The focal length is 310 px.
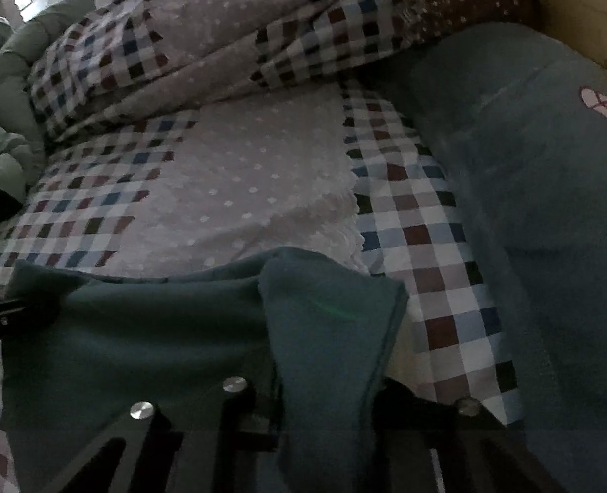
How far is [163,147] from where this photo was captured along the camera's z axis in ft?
1.282

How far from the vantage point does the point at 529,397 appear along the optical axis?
0.443 feet

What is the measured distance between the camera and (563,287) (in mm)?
138

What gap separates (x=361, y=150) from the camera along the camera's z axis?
36.9 cm

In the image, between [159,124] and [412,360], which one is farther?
[159,124]

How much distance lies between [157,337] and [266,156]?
10.67 inches

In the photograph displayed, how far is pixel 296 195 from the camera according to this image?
1.025 feet

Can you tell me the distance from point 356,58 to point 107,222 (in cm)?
43.4

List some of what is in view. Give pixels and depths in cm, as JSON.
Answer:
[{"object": "folded checkered quilt", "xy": [259, 17], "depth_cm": 34.2}, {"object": "teal garment", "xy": [150, 339], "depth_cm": 14.7}, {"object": "pale dotted panel", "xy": [249, 185], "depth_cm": 32.5}]

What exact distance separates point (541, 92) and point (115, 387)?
43.1 centimetres

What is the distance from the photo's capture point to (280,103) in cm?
45.5

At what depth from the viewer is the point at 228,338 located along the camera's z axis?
14.7 centimetres

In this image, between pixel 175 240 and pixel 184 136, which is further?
pixel 184 136

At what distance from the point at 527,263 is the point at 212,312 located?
0.208 meters

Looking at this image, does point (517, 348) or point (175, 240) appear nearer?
point (517, 348)

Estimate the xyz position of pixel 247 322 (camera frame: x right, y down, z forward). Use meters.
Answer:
(-0.028, 0.038, 0.147)

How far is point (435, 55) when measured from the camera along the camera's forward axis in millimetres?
365

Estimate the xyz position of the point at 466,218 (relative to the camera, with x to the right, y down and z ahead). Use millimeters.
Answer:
(153, -26, 257)
